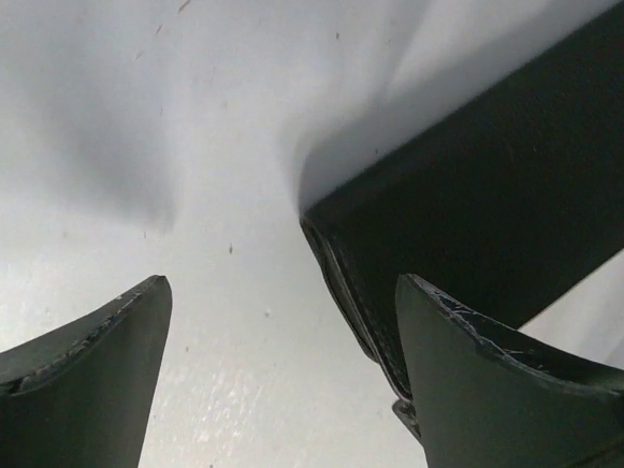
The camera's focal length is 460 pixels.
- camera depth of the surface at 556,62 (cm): 21.2
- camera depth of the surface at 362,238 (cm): 18.7
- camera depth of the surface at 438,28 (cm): 18.3
